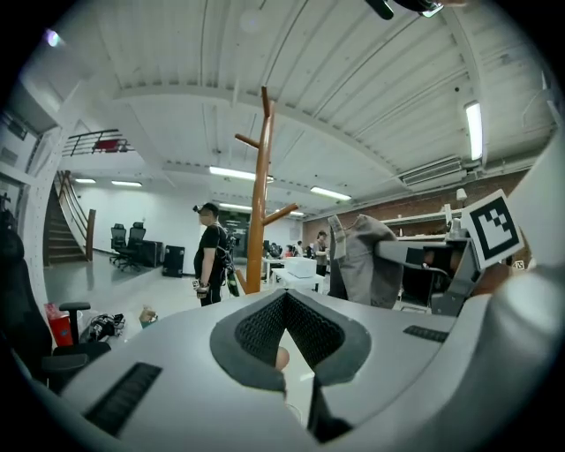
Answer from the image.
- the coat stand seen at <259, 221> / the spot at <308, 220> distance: 4.756 m
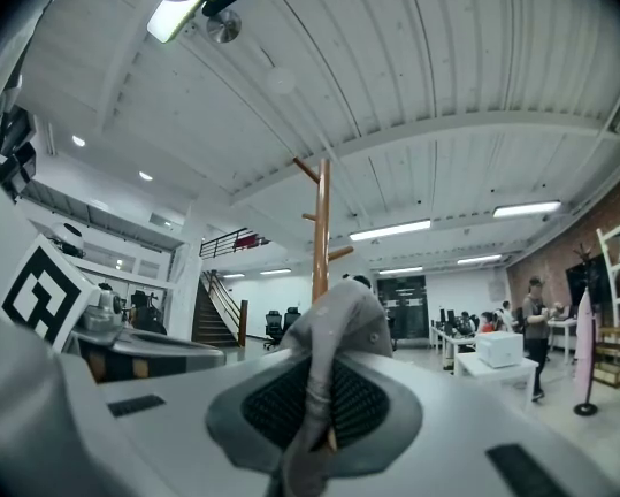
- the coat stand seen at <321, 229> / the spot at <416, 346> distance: 5.807 m
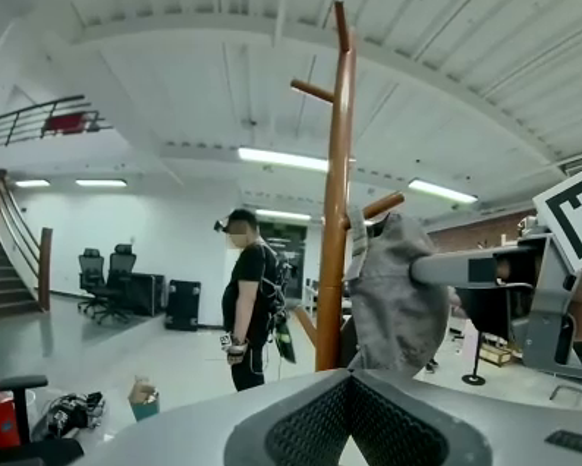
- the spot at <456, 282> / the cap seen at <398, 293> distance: 0.056 m
